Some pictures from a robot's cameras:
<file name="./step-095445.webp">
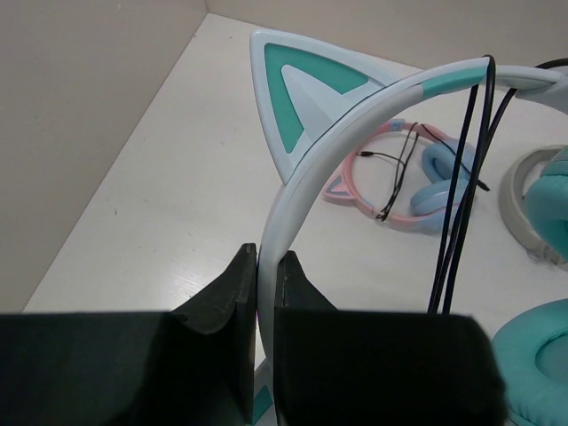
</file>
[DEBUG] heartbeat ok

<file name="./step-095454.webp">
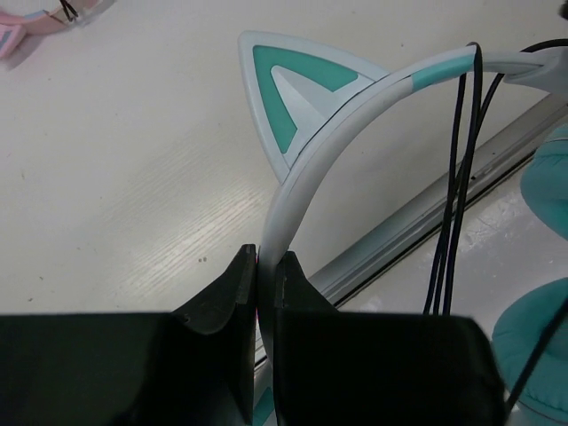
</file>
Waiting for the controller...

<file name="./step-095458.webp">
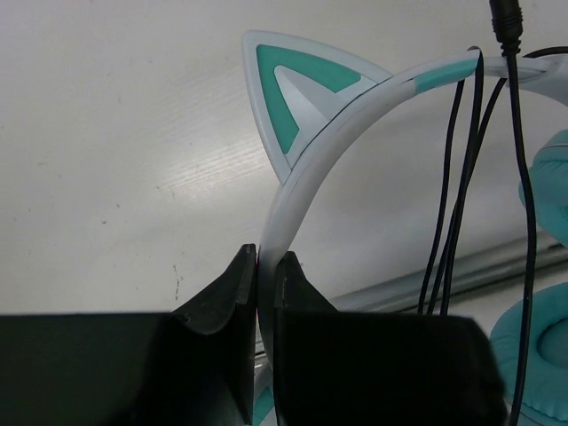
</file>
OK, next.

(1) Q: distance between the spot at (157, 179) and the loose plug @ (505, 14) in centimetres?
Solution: roughly 32.4 centimeters
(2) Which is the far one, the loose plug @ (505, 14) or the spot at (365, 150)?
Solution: the spot at (365, 150)
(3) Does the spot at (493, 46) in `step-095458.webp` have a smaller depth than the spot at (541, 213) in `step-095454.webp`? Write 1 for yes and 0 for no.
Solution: 0
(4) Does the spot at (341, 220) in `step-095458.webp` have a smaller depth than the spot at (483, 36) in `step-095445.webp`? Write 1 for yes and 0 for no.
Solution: 1
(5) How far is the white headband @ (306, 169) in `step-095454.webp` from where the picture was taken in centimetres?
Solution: roughly 12.0 centimeters
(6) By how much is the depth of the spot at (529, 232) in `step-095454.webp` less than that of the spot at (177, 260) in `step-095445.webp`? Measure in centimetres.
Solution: 14.9 centimeters
